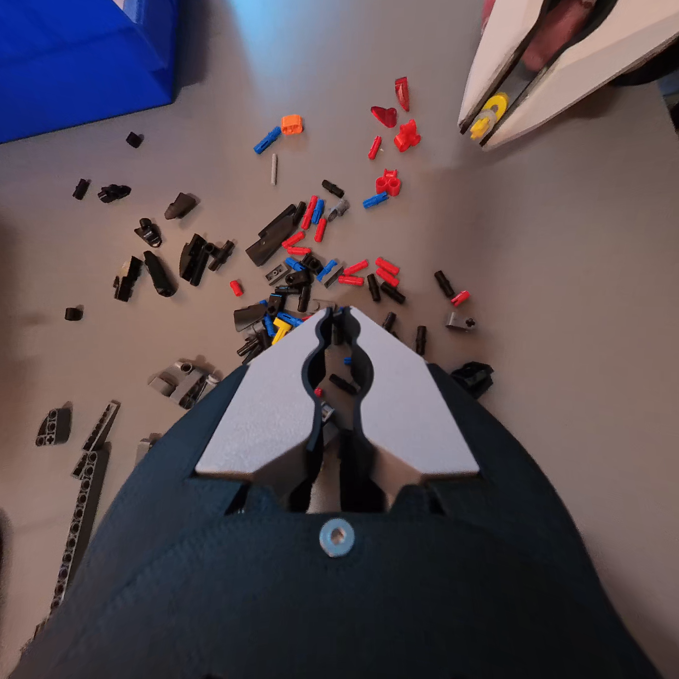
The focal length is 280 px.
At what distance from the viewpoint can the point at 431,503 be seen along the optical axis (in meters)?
0.060

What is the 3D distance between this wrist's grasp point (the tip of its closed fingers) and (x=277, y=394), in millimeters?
78

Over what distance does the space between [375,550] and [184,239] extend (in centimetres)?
22.4

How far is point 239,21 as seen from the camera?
0.237m

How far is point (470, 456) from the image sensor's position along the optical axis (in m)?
0.066

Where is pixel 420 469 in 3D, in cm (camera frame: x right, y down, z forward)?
(1.8, 2.9, 6.3)

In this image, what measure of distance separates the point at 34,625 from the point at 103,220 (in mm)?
267

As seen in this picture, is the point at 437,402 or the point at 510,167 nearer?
the point at 437,402

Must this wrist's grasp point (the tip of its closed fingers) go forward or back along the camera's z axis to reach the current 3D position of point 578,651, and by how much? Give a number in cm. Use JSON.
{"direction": "back", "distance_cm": 11.4}

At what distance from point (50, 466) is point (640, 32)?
347 mm

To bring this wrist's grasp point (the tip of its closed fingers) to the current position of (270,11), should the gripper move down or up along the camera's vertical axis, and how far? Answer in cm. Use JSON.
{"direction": "up", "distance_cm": 25.4}

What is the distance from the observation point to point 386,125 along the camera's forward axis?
0.195 meters

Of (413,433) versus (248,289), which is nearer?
(413,433)

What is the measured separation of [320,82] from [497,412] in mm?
257

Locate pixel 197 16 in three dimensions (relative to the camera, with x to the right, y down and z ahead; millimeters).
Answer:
(-123, -280, 247)

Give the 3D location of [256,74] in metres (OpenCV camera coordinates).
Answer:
(-0.065, -0.208, 0.224)

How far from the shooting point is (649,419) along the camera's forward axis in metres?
0.139

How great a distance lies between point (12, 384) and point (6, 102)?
0.217 meters

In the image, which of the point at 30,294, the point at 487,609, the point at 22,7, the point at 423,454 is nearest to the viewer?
the point at 487,609

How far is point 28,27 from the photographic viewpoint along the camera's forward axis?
17.4cm

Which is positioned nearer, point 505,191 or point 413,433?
point 413,433

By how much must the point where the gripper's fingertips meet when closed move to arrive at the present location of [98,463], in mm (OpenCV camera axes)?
(-149, 92, 24)

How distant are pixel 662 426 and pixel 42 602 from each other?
355 mm

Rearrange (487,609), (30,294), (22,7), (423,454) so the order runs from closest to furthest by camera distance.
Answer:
(487,609) → (423,454) → (22,7) → (30,294)

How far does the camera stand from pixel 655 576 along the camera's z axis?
12.7 centimetres

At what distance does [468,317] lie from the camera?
162 mm

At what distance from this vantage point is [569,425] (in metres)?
0.144
